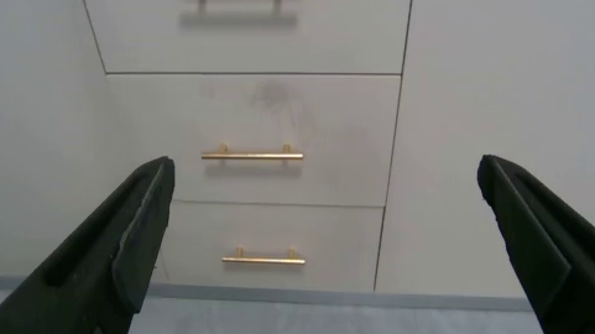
What's the z-distance of the surface at column 3, row 199 from the camera in m? No need to be exact.

0.73

Let me know how far beyond the surface at column 591, row 313 the drawers at column 257, row 115 sits along the viewing direction. [m] No need to be exact.

0.51

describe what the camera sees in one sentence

Two dark gripper fingers frame a set of pale drawers with slim bar handles, set above a grey floor.

is the surface at column 134, row 45 more distant from the lens than the surface at column 427, row 312
(Y/N)

N

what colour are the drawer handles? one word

gold

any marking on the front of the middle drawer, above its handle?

a faint dark smudge

How far is the surface at column 271, row 245 beyond the surface at column 542, row 149 as seen from the camera in m? No need to be exact.

0.16

